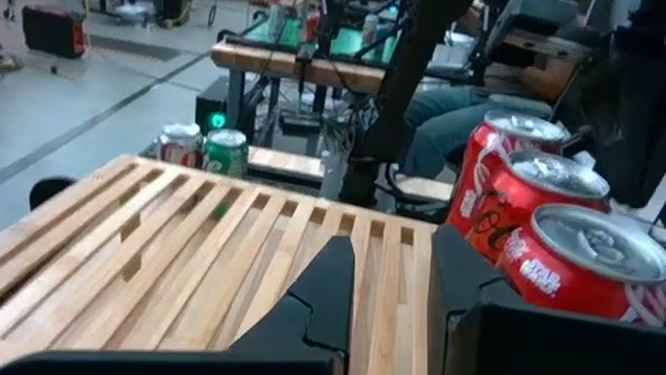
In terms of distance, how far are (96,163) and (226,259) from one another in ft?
8.098

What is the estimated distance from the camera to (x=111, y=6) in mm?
5176

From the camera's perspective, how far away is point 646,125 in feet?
0.867

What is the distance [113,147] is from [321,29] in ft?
5.210

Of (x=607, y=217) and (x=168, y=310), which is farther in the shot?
(x=168, y=310)

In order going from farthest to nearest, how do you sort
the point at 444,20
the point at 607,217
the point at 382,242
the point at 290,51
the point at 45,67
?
the point at 45,67, the point at 290,51, the point at 444,20, the point at 382,242, the point at 607,217

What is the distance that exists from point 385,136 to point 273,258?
1.271 ft

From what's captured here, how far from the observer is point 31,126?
2.738 meters

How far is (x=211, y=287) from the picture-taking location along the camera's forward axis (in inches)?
12.42

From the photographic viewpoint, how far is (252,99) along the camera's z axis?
2.173m

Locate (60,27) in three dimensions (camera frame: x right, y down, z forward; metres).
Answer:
(-2.398, -1.403, 3.850)

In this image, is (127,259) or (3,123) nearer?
(127,259)

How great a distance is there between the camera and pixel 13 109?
2.895 metres

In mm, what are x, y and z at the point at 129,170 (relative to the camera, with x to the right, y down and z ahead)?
(-201, -17, 441)

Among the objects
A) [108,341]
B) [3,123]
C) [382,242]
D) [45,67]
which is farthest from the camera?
[45,67]

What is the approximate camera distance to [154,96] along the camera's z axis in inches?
136.88

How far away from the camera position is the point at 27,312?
0.872 ft

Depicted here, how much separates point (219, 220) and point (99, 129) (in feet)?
9.338

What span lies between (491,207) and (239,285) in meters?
0.175

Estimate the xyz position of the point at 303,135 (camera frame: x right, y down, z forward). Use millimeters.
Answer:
(-183, -317, 2768)

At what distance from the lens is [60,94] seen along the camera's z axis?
3.247m

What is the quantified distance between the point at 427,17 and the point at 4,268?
50.6cm

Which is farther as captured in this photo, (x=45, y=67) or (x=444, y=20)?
(x=45, y=67)
